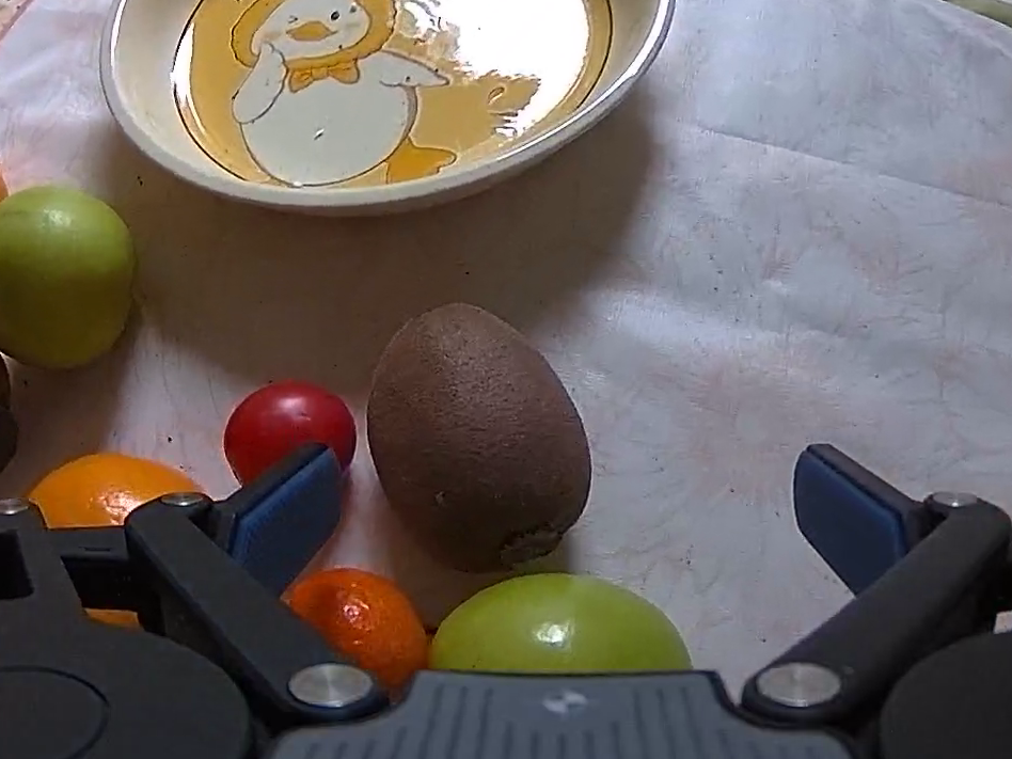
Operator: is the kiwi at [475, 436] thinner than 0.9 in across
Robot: No
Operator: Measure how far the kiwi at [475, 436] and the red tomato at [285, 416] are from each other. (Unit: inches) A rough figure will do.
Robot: 2 in
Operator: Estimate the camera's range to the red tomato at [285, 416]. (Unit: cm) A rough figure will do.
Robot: 18 cm
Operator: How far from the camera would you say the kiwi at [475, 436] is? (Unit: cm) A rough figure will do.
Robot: 17 cm
